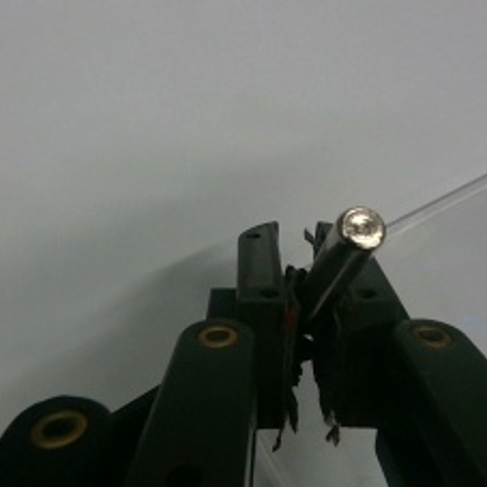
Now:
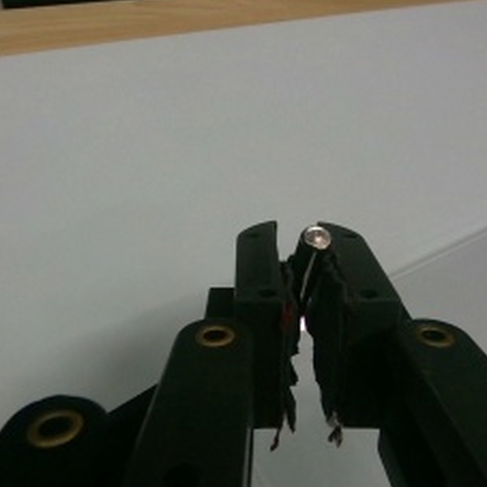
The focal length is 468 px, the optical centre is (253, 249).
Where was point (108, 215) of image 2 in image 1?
[92, 133]
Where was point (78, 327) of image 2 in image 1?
[62, 279]
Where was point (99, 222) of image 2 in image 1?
[82, 142]
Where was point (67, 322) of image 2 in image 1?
[49, 274]
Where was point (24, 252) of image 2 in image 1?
out of view
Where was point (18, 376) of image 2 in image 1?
out of view
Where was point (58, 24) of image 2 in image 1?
out of view
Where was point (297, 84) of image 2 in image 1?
out of view
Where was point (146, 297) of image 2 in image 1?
[143, 239]
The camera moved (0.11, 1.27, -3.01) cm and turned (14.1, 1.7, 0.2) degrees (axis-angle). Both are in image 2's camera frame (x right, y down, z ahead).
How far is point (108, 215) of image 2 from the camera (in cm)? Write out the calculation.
Match in image 1: (92, 133)
Lens distortion: small
Corrected for the turn = (92, 133) rotated by (-14.1, -1.7, -0.2) degrees = (81, 250)
Shift in y = 250 - 215 = 35 px
Pixels from centre = 250 - 249 = 1 px
Depth = (focal length × move down - pixels from centre × move ahead) / shift = (468 × 1.27 - 1 × (-3.01)) / 35 = (594.36 - (-3.01)) / 35 = 597.37 / 35 = 17.1 cm
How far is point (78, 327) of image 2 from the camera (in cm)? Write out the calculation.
Match in image 1: (62, 279)
Lens distortion: small
Corrected for the turn = (62, 279) rotated by (-14.1, -1.7, -0.2) degrees = (36, 401)
Shift in y = 401 - 327 = 74 px
Pixels from centre = 401 - 249 = 152 px
Depth = (focal length × move down - pixels from centre × move ahead) / shift = (468 × 1.27 - 152 × (-3.01)) / 74 = (594.36 - (-457.52)) / 74 = 1051.88 / 74 = 14.2 cm
